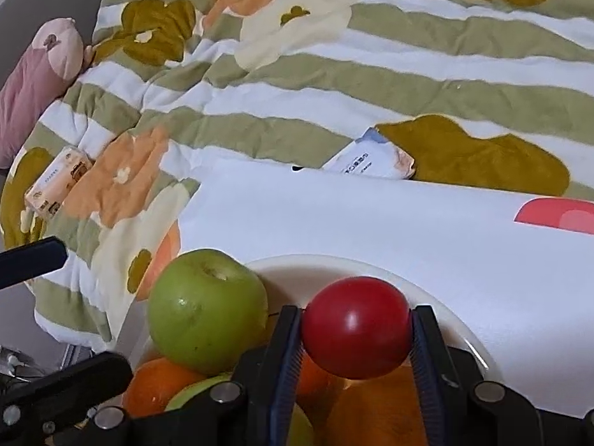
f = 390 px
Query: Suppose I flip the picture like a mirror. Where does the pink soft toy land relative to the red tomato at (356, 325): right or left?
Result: right
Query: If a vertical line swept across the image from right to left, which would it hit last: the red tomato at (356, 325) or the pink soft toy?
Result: the pink soft toy
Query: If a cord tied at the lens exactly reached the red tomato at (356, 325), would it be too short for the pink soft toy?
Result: yes
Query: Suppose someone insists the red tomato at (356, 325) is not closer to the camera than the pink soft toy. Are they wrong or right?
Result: wrong
